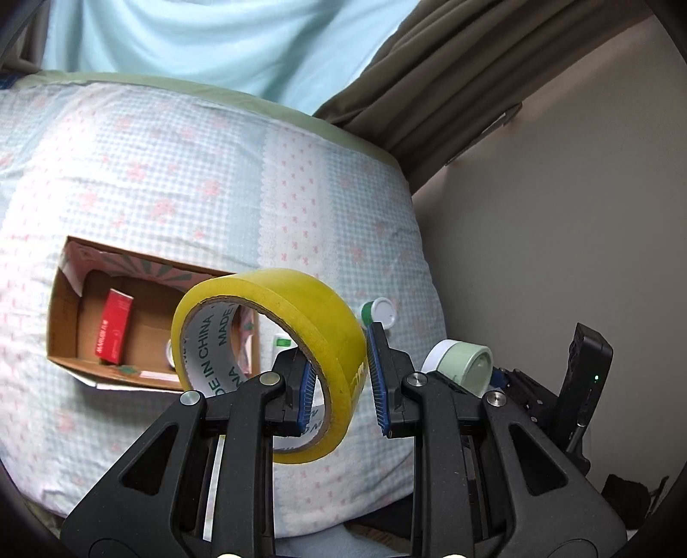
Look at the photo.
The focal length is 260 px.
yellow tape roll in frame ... true
